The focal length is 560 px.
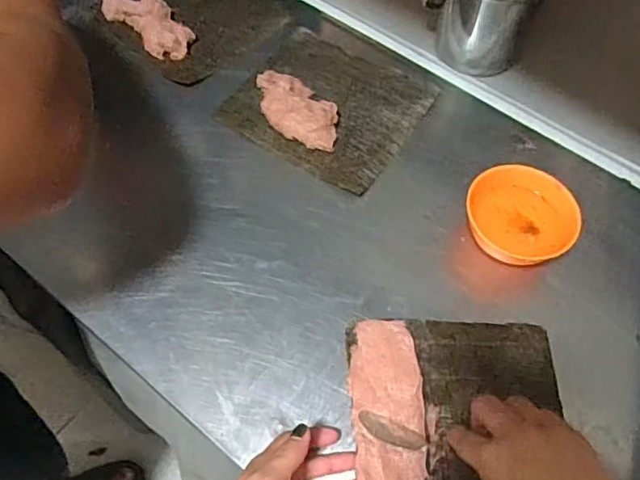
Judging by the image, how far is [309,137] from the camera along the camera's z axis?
1.992ft

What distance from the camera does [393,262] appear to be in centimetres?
55.5

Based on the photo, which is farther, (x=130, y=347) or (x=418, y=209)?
(x=418, y=209)

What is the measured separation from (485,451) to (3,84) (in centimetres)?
35.0

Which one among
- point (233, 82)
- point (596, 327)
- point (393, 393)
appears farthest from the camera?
point (233, 82)

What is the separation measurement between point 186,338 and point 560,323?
13.67 inches

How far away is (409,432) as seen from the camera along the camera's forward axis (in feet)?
1.50

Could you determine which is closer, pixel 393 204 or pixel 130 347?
pixel 130 347

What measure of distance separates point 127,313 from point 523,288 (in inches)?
14.75

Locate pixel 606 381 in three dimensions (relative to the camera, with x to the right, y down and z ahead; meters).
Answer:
(0.258, 0.128, 0.506)

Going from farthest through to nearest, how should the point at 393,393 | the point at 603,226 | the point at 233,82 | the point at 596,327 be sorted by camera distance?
the point at 233,82
the point at 603,226
the point at 596,327
the point at 393,393

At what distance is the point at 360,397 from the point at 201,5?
0.55 m

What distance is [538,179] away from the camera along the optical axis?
56.9cm

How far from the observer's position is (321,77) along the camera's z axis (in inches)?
26.64

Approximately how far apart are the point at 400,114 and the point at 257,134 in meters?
0.17

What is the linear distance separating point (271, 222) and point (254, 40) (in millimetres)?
271

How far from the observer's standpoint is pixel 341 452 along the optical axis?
458mm

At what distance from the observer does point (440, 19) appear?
68.9cm

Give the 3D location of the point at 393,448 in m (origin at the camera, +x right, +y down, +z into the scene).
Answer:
(0.059, 0.169, 0.453)

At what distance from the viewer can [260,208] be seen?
57.9 centimetres

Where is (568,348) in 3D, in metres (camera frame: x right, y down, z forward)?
(0.228, 0.100, 0.516)

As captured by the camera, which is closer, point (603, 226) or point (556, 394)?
point (556, 394)

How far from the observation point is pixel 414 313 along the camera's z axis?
52.6 centimetres
